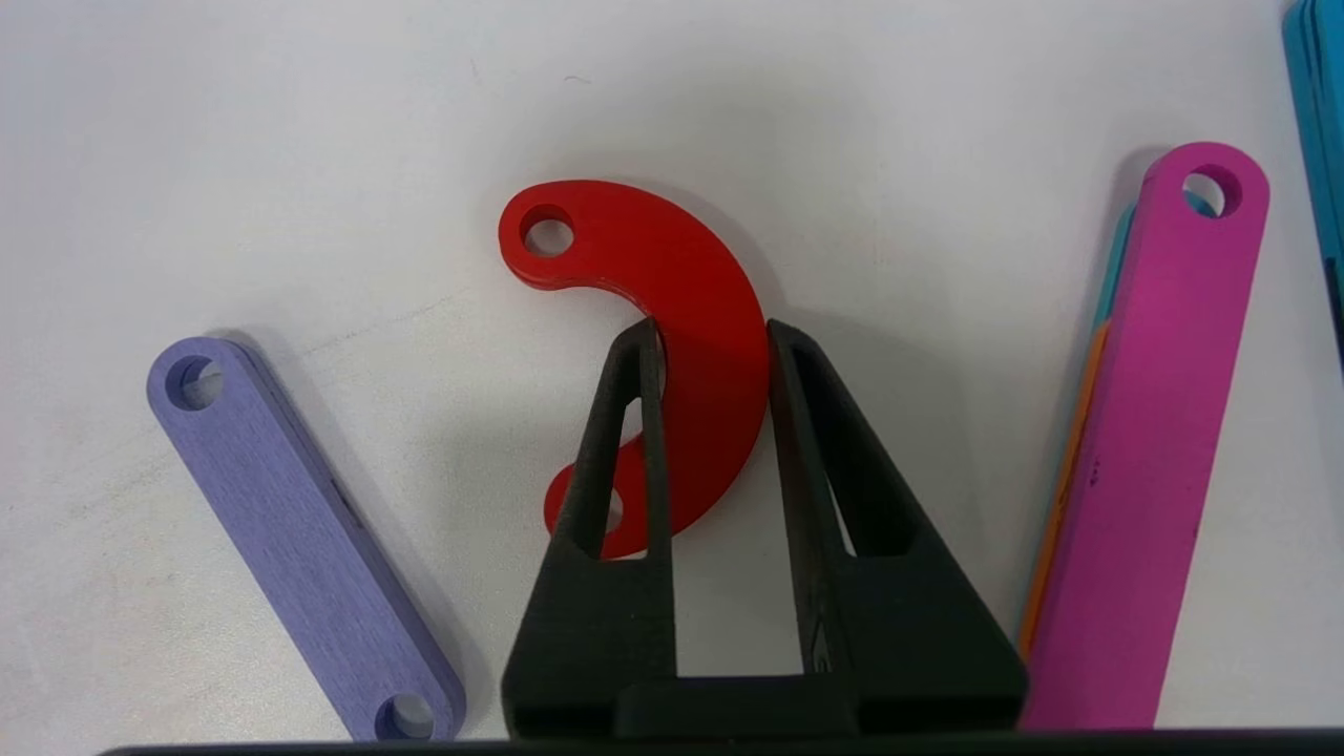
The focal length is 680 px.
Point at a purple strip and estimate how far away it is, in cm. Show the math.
Pixel: (299, 536)
Opposite edges: (254, 577), (356, 514)
Size in the image = √((356 − 254)² + (577 − 514)²) = 120 px
Physical size ≈ 2.0 cm
Distance = focal length × physical size ÷ size in the image = 680 × 2.0 ÷ 120 = 11.3 cm
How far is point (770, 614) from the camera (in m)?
0.121
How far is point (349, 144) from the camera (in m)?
0.133
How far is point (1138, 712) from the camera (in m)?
0.109
